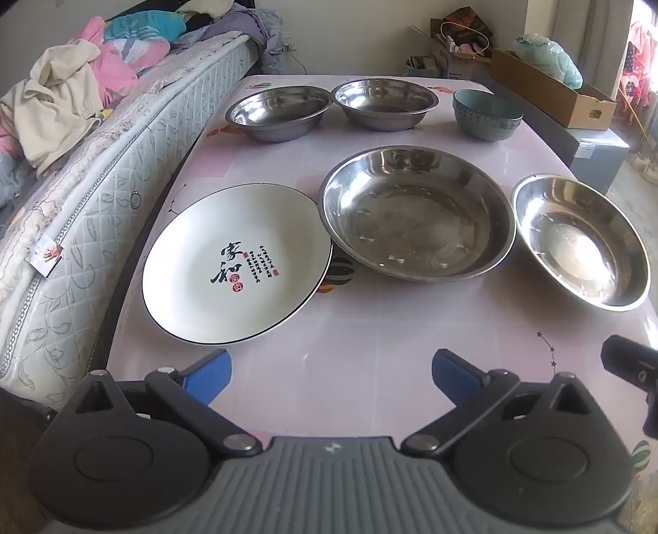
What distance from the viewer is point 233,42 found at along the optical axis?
3.529 feet

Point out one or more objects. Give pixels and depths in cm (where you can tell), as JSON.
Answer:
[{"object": "teal bowl", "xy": [487, 113]}, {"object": "pink table", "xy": [370, 370], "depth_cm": 22.7}, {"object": "white plate", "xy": [237, 266], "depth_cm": 28.9}, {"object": "large steel dish", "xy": [416, 212], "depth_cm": 32.0}]

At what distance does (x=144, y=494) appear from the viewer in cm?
3.8

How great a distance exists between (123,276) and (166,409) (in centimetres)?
66.3

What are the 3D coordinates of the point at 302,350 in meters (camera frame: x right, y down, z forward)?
(-0.021, 0.067, 0.242)

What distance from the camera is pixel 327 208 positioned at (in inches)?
11.65

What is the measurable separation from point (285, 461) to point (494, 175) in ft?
1.366

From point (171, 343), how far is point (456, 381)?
0.244 metres

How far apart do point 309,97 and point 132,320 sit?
424 mm

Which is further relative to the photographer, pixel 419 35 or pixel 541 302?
pixel 419 35

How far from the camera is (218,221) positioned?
0.317 metres

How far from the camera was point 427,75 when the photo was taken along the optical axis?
139.3 cm

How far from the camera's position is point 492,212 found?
0.292 metres

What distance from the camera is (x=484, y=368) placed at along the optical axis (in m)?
0.217

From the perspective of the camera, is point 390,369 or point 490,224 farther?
point 490,224

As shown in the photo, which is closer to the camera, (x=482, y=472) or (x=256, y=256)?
(x=482, y=472)

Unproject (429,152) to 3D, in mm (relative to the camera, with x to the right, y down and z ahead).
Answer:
(118, -136, 335)

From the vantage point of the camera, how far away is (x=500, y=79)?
31.26 inches
